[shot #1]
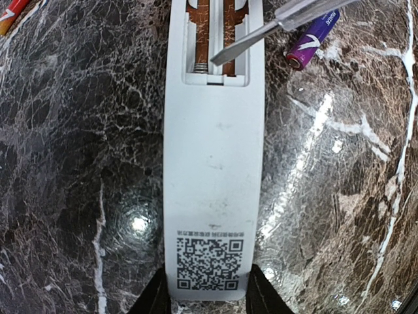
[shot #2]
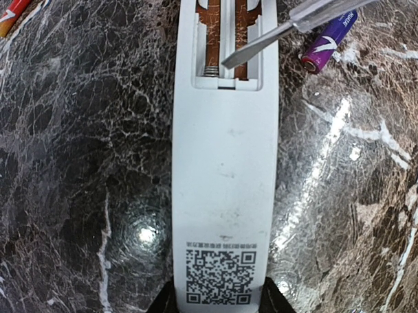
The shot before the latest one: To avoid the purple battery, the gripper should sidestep left.
